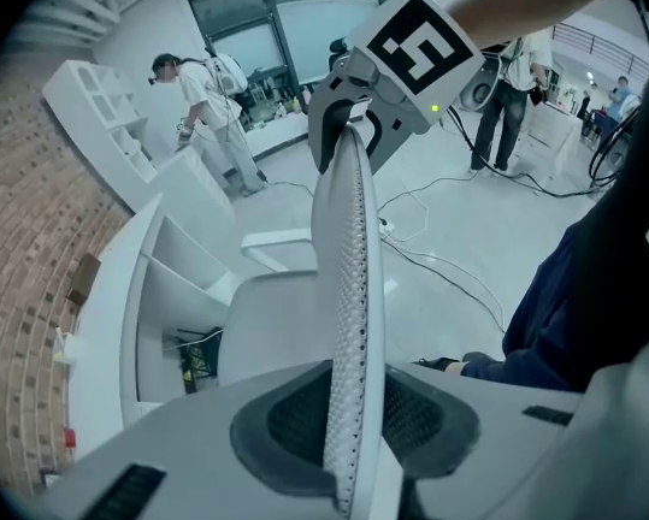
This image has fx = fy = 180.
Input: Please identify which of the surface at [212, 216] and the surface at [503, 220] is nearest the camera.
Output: the surface at [503, 220]
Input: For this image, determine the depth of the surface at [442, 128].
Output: 182.1 cm
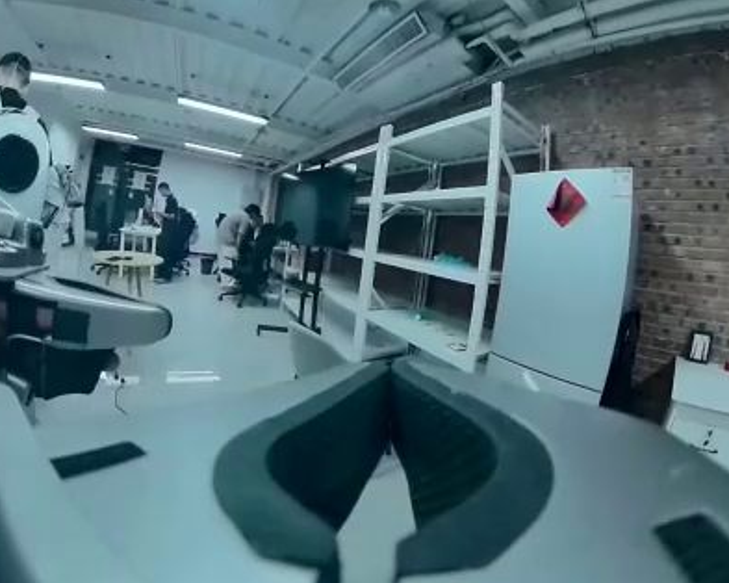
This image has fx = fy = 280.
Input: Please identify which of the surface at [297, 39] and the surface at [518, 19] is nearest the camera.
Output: the surface at [518, 19]
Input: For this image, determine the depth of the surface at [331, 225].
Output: 223.0 cm
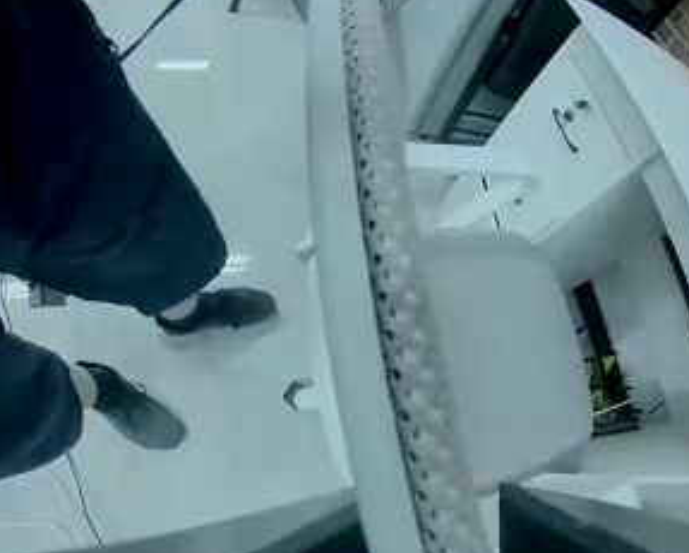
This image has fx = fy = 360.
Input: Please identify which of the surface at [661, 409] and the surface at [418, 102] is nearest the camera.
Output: the surface at [661, 409]
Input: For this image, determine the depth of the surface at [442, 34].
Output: 89.7 cm
